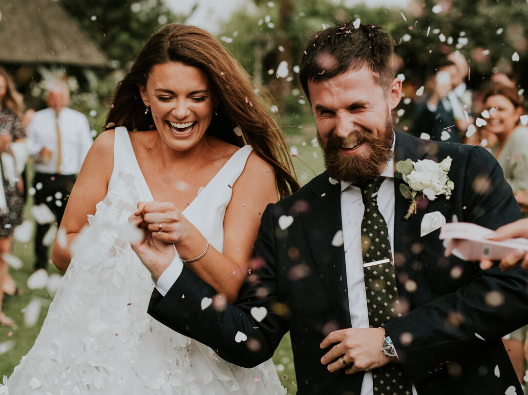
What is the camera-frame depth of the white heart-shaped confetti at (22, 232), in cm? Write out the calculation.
Edge pixels: (25, 219), (25, 243)
Physical size across the line of sight ~ 26.4 cm
Size in the image = 243 - 219 = 24 px
Focal length ~ 650 px
Depth = focal length * physical size / size in the image = 650 * 26.4 / 24 = 715.0 cm
